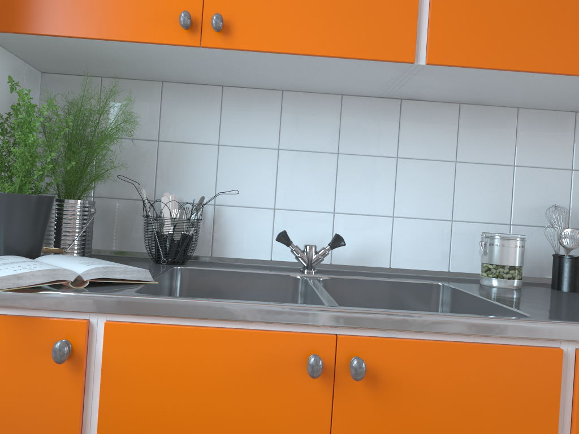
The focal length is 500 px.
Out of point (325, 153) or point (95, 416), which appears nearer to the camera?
point (95, 416)

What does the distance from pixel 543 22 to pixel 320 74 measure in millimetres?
556

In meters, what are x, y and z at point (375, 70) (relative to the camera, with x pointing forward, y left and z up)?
(1.29, -0.26, 0.36)

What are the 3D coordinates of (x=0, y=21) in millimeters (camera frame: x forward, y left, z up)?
(1183, 647, 449)

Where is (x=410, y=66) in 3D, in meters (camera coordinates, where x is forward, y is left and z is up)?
(1.25, -0.34, 0.36)

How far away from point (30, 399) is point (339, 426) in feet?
1.79

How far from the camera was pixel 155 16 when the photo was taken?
1.19 meters

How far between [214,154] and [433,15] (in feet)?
2.40

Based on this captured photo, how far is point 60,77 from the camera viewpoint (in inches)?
60.7

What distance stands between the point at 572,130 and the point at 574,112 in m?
0.06

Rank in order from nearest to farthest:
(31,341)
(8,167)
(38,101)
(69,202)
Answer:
(31,341) < (8,167) < (69,202) < (38,101)

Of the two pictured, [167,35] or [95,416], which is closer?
[95,416]

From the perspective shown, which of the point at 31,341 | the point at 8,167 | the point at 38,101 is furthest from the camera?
the point at 38,101

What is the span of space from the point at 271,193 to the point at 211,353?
0.75 m

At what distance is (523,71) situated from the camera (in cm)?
122

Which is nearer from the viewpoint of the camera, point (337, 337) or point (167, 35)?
point (337, 337)

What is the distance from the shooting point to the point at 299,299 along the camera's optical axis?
1.38m

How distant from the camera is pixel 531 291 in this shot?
52.3 inches

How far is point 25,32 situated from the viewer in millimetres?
1185

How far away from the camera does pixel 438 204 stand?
1.58m

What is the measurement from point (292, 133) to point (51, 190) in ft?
2.50

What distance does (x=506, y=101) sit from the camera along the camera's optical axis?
1.52 meters

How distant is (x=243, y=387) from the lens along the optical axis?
0.89 metres
